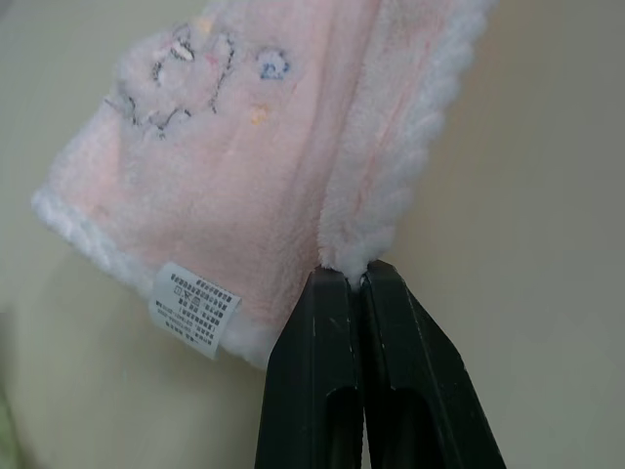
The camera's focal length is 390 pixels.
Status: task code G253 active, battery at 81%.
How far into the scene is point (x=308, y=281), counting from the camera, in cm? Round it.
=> Approx. 8 centimetres
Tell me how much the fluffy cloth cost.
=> I can't tell the cloth's price from the photo.
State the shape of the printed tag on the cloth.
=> The tag is rectangular.
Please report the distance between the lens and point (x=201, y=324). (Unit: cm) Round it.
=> Approx. 10 centimetres
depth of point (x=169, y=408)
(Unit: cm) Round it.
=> Approx. 13 centimetres
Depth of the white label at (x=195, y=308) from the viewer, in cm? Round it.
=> Approx. 10 centimetres
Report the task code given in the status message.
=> G253
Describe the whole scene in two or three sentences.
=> A black gripper is pinching the edge of a fluffy pale pink cloth with a white border. The cloth has a stitched design near the top and a white tag with dark printing along its lower edge. Behind it is a plain, pale surface, with a bit of something green at the lower left edge.
